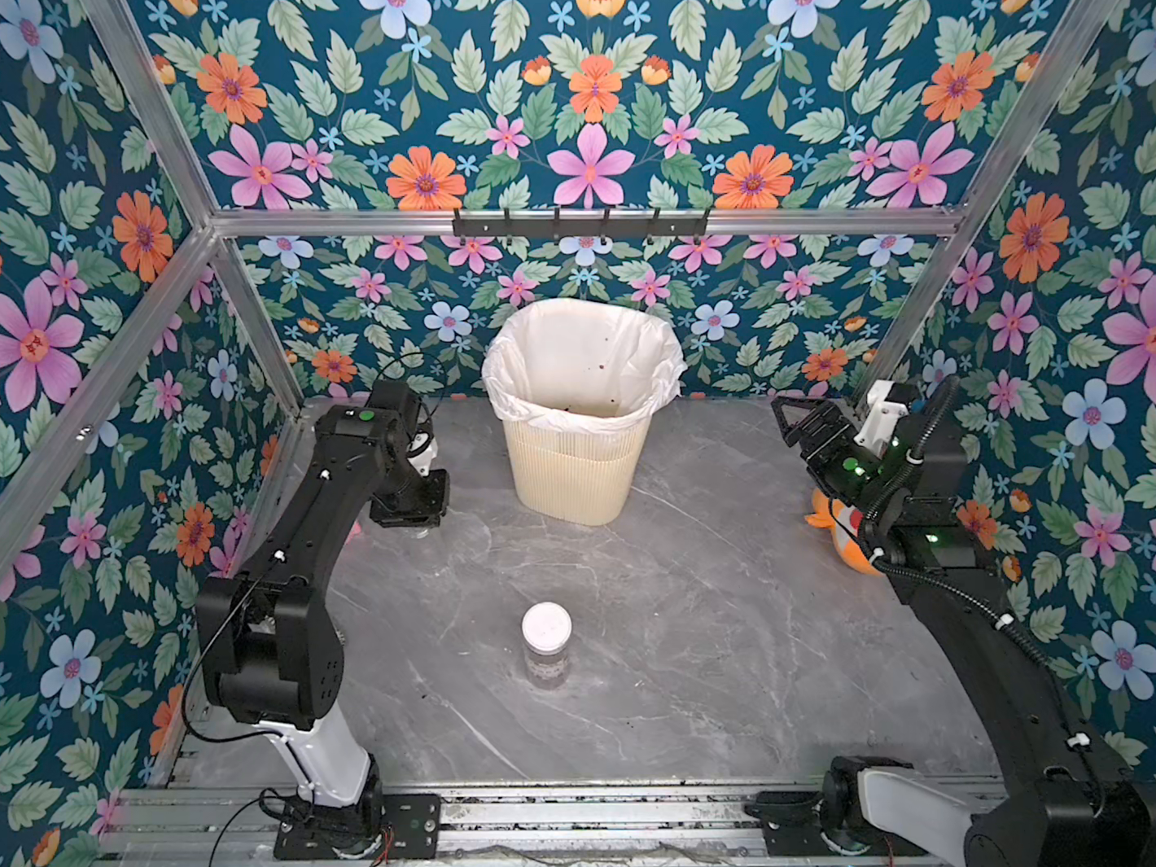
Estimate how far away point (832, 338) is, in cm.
114.7
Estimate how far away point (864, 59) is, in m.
0.787
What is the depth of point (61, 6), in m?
0.687
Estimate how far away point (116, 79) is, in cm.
77.2
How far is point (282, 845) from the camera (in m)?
0.738
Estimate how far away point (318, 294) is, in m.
1.059
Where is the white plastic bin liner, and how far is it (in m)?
(570, 364), 0.987 m
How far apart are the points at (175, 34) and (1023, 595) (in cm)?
139.0
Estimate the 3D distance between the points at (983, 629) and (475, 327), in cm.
89.3
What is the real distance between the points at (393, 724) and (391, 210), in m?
0.773
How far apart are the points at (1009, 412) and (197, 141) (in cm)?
125.3
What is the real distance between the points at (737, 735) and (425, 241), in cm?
89.4
